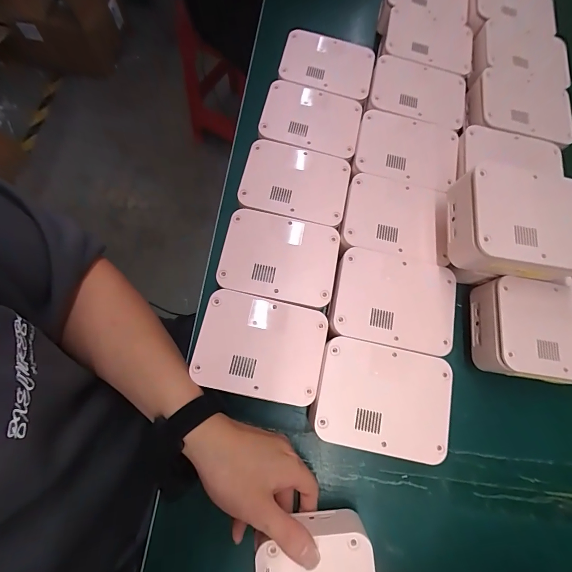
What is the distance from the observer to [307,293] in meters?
0.340

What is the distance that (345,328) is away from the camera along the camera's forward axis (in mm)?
317

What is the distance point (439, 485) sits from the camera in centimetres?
32.3

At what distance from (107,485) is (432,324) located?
357mm

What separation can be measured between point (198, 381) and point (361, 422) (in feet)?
0.520

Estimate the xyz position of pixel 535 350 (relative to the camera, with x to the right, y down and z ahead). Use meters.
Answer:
(0.246, 0.064, 0.304)

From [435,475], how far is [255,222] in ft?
1.092

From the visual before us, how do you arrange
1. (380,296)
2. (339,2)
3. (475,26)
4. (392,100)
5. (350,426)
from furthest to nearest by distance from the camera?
(339,2) > (475,26) > (392,100) > (380,296) > (350,426)

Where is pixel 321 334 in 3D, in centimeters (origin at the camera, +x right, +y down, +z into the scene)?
(3.8, 5.1, 33.2)

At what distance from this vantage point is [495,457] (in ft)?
1.078

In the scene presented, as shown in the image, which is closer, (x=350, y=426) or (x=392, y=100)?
(x=350, y=426)

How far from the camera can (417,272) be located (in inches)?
13.33

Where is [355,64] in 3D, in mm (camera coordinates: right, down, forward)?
(100, -316, 441)

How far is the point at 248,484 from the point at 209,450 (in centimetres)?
4.2

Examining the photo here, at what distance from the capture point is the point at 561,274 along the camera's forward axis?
0.307 metres

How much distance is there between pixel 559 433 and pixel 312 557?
0.294 metres

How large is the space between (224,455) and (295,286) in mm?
172

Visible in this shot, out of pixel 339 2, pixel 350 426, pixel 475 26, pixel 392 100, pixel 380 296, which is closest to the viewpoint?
pixel 350 426

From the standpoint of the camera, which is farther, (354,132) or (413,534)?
(354,132)

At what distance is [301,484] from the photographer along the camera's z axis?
0.952 feet

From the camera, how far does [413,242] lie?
0.350 metres

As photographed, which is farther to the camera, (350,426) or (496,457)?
(496,457)

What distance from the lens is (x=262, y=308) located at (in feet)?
1.084
